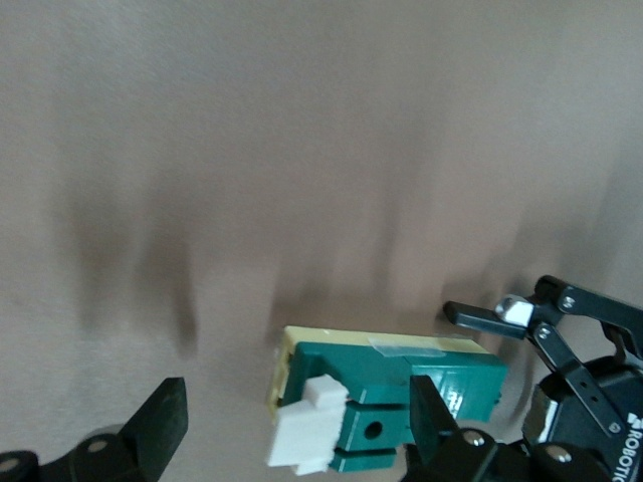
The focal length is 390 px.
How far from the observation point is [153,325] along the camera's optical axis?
6.32 inches

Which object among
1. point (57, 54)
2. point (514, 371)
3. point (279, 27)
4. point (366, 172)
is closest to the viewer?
point (57, 54)

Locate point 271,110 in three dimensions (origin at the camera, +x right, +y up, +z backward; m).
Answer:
(-0.021, 0.053, -0.156)

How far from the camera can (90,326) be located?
15.1 cm

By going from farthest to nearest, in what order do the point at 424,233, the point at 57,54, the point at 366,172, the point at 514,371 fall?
the point at 514,371 > the point at 424,233 > the point at 366,172 > the point at 57,54

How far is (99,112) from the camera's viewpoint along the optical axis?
13.5 cm

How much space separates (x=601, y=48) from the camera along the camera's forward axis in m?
0.21

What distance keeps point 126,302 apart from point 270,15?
0.12m

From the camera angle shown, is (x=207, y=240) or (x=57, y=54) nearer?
(x=57, y=54)

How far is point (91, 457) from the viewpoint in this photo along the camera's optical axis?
9.9 centimetres

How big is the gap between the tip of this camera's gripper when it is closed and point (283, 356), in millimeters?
21

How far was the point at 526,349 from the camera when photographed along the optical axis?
25.4 cm

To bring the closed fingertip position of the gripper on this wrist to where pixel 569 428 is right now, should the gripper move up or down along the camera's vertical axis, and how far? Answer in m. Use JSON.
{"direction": "down", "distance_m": 0.036}

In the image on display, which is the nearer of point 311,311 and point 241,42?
point 241,42

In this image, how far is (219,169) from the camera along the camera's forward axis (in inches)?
6.08

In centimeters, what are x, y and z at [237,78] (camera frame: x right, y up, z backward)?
(-3.3, 6.3, -14.8)

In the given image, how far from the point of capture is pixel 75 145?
0.14m

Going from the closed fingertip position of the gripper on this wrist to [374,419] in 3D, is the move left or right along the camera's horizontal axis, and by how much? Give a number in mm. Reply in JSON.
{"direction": "right", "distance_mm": 31}

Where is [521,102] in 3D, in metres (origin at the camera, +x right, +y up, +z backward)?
(0.103, 0.073, -0.202)

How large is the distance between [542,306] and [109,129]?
20.9 centimetres

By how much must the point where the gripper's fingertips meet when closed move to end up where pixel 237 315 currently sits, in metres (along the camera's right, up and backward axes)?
(-0.028, 0.027, -0.009)

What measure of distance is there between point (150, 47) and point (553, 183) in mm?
216

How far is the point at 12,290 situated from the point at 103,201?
4.5cm

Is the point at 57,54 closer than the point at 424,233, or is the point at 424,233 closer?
the point at 57,54

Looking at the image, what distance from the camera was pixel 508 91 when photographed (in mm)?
196

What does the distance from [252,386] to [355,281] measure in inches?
2.75

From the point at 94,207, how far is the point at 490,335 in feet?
0.73
